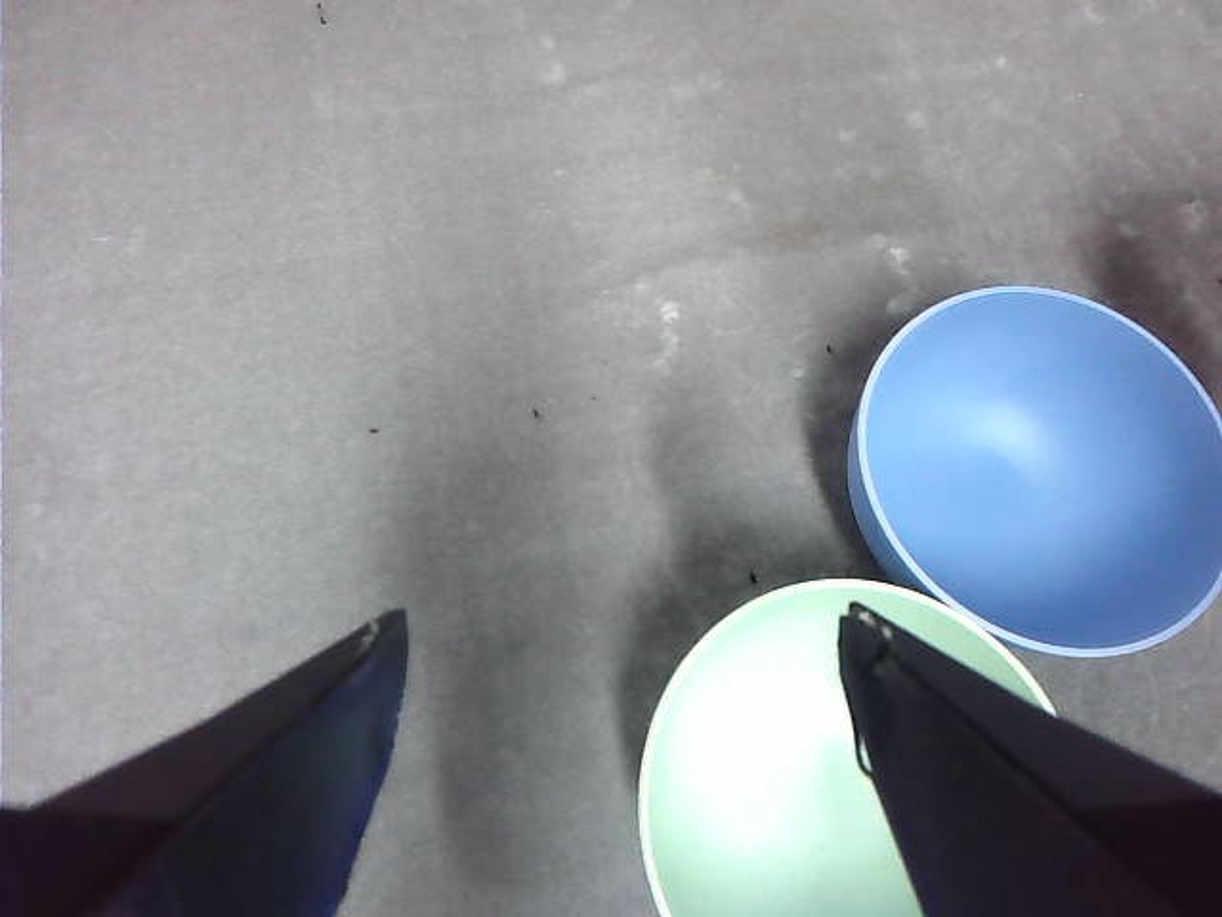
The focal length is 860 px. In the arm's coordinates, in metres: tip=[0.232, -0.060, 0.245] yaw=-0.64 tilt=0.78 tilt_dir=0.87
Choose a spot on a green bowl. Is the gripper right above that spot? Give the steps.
Green bowl: at (781, 767)
Going straight down, the gripper lands at: (592, 768)
Offset right in the image ≈ 0.076 m
Offset up in the image ≈ 0.000 m
Image right, in the arm's axes = (cos(yaw), sin(yaw)) = (cos(-0.64), sin(-0.64)) = (0.802, -0.597)
Image up, in the arm's axes = (-sin(yaw), cos(yaw)) = (0.597, 0.802)
Move = offset right · image right + offset up · image up = 0.076 · (0.802, -0.597) + 0.000 · (0.597, 0.802) = (0.061, -0.045) m
Target = tip + move = (0.232, -0.060) + (0.061, -0.045) = (0.293, -0.105) m
Distance to move = √(0.061² + (-0.045)²) = 0.076 m
Lined up (within 0.02 m)? 0.076 ≥ 0.02, so no
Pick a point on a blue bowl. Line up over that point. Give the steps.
Blue bowl: at (1041, 469)
Going straight down, the gripper lands at: (592, 768)
Offset right in the image ≈ 0.200 m
Offset up in the image ≈ 0.125 m
Image right, in the arm's axes = (cos(yaw), sin(yaw)) = (cos(-0.64), sin(-0.64)) = (0.802, -0.597)
Image up, in the arm's axes = (-sin(yaw), cos(yaw)) = (0.597, 0.802)
Move = offset right · image right + offset up · image up = 0.200 · (0.802, -0.597) + 0.125 · (0.597, 0.802) = (0.235, -0.019) m
Target = tip + move = (0.232, -0.060) + (0.235, -0.019) = (0.467, -0.079) m
Distance to move = √(0.235² + (-0.019)²) = 0.236 m
Lined up already (within 0.02 m)? 0.236 ≥ 0.02, so no
